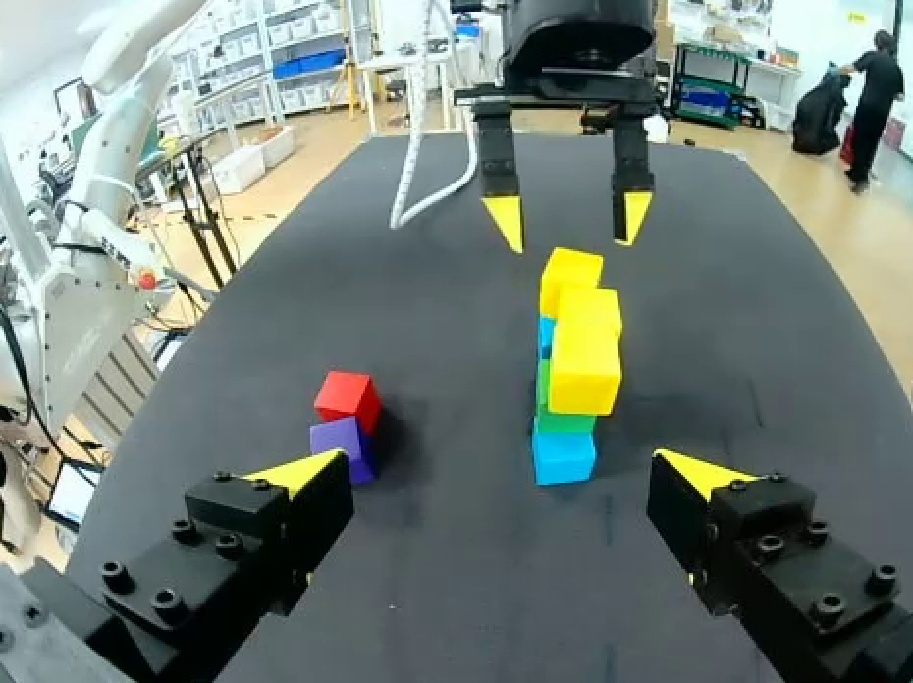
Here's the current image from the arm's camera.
**how wide the yellow cube at (584, 356) is?**
3.1 centimeters

**From the camera, how far is the blue cube at (562, 454)?**
20.9 centimeters

**Say the depth of the red cube at (348, 395).**
23.6 centimeters

**For my depth test, please say which of the yellow cube at (584, 356) and the purple cube at (338, 434) is the farther object.**
the purple cube

